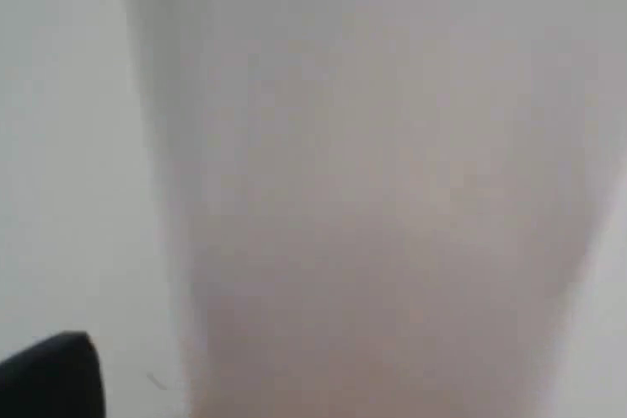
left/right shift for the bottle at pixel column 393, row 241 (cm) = 0.9 to the left
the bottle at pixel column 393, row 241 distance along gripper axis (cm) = 10.8
